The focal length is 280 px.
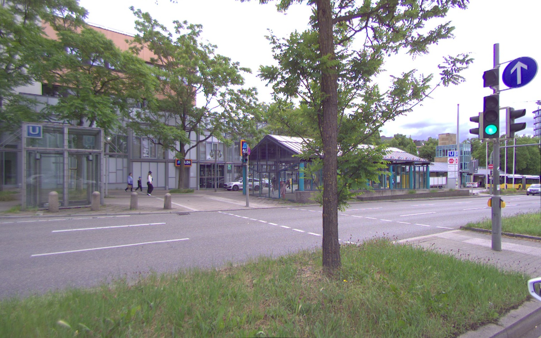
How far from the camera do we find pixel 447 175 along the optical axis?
3166cm

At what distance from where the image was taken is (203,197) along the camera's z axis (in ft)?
60.7

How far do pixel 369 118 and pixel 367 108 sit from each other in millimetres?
314

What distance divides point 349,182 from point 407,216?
8.73 metres

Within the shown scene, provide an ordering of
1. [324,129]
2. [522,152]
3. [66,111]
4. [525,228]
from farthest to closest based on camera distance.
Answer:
[522,152]
[66,111]
[525,228]
[324,129]

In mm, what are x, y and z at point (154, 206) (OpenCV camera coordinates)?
(-5647, 1622, 13282)

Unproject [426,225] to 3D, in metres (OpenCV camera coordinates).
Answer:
(4.95, 1.68, 8.93)

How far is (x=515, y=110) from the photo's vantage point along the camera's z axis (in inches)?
222

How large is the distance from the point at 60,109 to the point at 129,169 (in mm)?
12404

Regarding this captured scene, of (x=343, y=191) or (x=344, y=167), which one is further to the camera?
(x=343, y=191)

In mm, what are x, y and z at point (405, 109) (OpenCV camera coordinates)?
(1489, -661, 3096)

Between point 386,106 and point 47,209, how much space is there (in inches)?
519

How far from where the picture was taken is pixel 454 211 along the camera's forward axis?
12642 mm

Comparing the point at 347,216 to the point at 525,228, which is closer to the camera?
the point at 525,228

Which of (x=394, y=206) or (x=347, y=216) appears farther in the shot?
(x=394, y=206)

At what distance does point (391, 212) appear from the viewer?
1202cm

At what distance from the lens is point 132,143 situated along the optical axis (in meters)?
26.8

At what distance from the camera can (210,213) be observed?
1192 centimetres

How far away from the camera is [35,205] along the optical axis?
1183cm

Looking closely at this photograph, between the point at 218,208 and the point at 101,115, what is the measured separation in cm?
764

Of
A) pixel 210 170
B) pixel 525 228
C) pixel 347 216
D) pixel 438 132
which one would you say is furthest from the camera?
pixel 438 132

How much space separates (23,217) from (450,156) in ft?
119

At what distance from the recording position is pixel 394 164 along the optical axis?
977 inches
